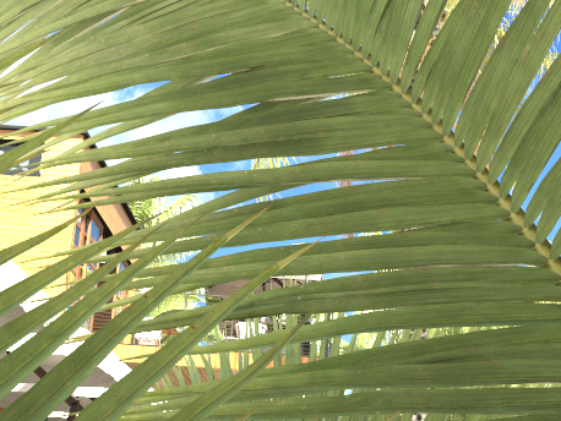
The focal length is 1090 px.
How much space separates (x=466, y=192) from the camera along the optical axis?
79 cm

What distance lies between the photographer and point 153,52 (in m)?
1.04

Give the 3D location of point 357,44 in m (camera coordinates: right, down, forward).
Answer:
(0.07, -0.15, 0.98)

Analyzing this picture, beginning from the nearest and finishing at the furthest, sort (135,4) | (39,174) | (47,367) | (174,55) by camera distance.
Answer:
1. (174,55)
2. (135,4)
3. (47,367)
4. (39,174)

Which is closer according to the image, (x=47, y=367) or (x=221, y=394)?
(x=221, y=394)

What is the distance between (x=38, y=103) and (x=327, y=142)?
304mm

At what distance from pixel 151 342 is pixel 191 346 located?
69.2 feet

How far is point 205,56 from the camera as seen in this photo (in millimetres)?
1005

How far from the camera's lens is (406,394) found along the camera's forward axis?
0.65 m

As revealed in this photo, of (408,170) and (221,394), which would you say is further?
(408,170)

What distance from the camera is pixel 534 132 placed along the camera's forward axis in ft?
2.62

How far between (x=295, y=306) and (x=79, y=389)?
11333 millimetres

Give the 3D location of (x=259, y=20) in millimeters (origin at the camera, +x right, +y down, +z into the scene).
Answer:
(-21, -183, 1061)

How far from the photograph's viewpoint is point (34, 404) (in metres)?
0.43

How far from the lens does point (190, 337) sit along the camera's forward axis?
46cm

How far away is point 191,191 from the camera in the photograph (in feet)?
2.73

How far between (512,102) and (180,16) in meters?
0.41

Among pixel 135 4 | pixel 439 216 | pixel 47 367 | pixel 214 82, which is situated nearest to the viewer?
pixel 439 216

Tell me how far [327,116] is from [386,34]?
0.10 m

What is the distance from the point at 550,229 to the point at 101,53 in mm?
534

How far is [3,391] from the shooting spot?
1.41 ft

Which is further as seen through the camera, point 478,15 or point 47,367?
point 47,367

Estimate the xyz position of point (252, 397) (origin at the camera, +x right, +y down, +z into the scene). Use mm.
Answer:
(-18, 119, 689)
